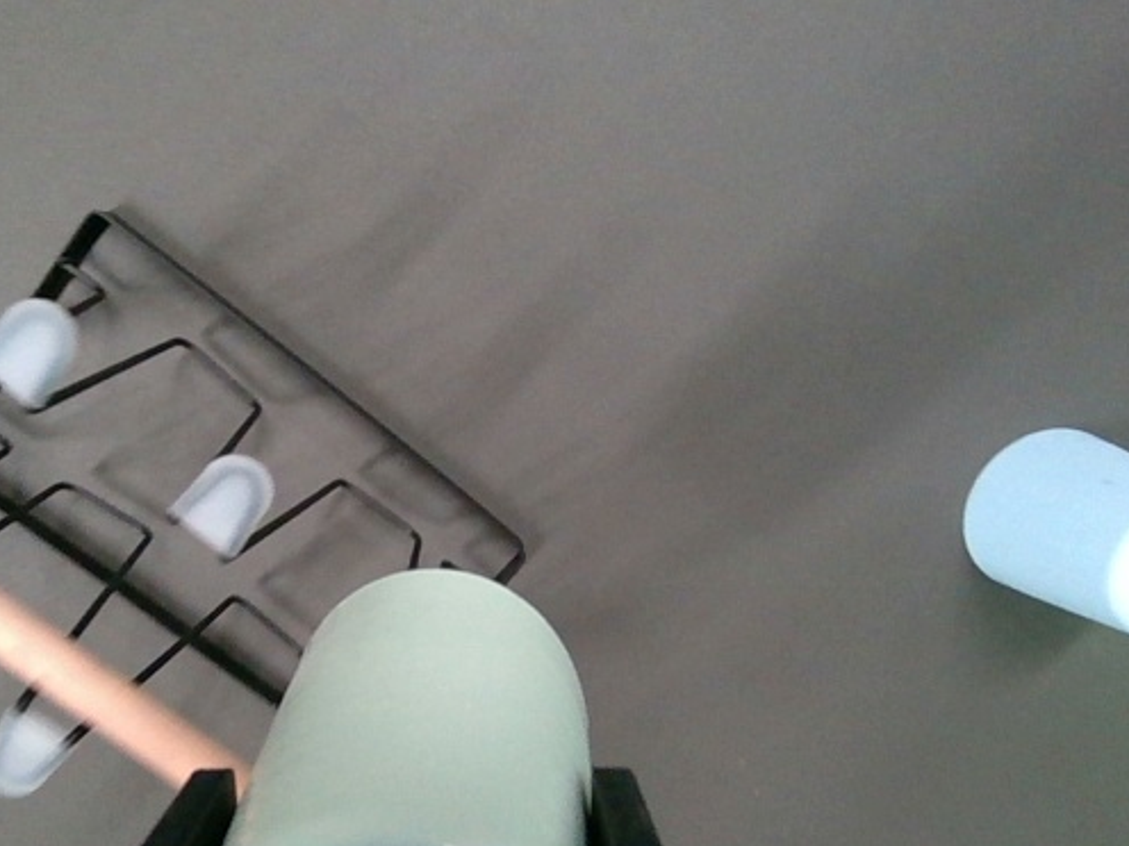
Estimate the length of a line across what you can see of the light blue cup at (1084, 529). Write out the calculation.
Actual size ≈ 6.9 cm
Endpoints: (1056, 605), (1115, 447)
Size in the image = sqrt((1115 - 1056)^2 + (605 - 447)^2) = 169 px
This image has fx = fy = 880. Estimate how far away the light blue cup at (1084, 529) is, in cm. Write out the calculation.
Distance from the camera = focal length * actual size / size in the image = 880 * 6.9 / 169 = 35.9 cm
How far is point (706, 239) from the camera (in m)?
0.36
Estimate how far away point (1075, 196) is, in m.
0.36
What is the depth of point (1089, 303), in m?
0.38
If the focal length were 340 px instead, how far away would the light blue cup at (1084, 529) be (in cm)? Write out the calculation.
Distance from the camera = focal length * actual size / size in the image = 340 * 6.9 / 169 = 13.9 cm
